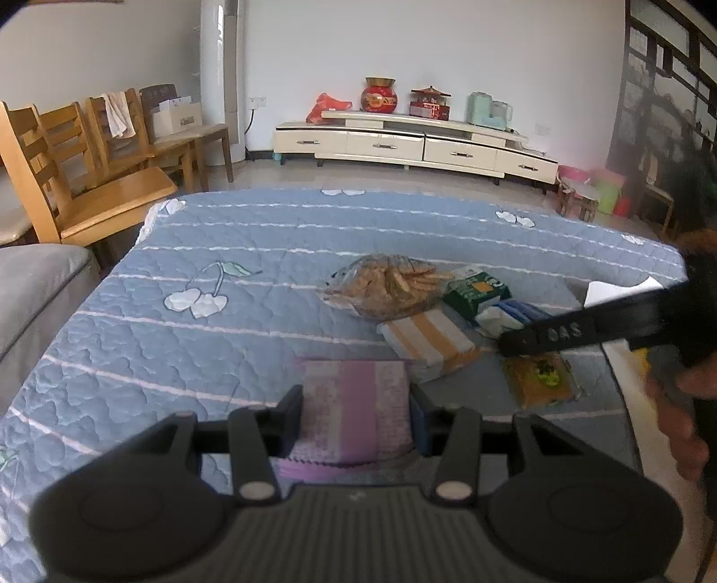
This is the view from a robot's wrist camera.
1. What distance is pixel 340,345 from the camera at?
24.3 centimeters.
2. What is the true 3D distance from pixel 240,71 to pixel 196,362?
274.2 centimeters.
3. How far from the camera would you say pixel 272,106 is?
223.7 centimeters.
